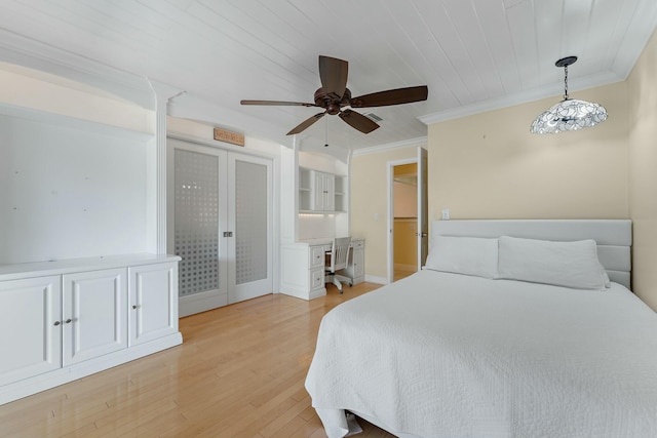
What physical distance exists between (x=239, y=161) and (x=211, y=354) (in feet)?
8.03

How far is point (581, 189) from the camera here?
2602 mm

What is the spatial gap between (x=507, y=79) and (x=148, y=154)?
3574mm

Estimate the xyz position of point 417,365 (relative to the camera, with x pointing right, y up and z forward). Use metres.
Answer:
(0.40, -0.66, 1.23)

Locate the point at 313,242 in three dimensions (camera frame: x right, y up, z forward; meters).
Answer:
(-0.22, -0.35, 4.09)

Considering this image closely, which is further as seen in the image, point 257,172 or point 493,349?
point 257,172

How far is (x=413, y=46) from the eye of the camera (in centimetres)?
205

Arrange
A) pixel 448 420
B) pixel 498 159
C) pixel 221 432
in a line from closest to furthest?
pixel 448 420 < pixel 221 432 < pixel 498 159

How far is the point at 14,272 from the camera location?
1.79 m

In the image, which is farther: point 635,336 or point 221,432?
point 221,432

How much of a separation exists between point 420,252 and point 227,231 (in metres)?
2.57

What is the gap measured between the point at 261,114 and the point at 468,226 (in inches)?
111

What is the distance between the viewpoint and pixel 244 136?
3771 mm

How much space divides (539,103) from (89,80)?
4.18 m

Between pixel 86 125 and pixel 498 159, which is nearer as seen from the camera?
pixel 86 125

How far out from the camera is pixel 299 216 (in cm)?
461

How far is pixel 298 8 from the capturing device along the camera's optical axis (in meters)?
1.68

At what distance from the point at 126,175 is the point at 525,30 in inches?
139

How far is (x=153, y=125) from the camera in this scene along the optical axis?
269 centimetres

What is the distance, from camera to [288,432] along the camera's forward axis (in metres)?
1.49

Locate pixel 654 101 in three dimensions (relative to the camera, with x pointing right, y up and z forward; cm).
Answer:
(220, 80, 184)

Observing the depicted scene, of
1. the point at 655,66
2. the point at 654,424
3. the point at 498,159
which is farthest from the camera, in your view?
the point at 498,159

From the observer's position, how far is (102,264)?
84.1 inches
